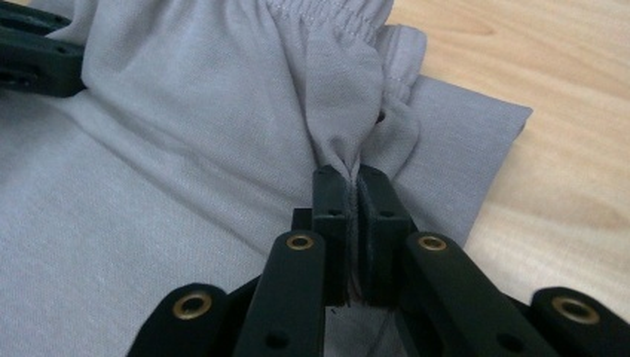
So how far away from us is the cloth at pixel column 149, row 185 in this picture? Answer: 4.1 inches
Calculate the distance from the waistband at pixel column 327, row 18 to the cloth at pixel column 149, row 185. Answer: 3.6 inches
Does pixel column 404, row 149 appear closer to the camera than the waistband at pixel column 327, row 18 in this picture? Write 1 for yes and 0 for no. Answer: 1
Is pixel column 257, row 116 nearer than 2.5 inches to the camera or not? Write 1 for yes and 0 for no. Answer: 0
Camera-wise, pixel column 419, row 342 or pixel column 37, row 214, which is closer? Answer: Pixel column 419, row 342
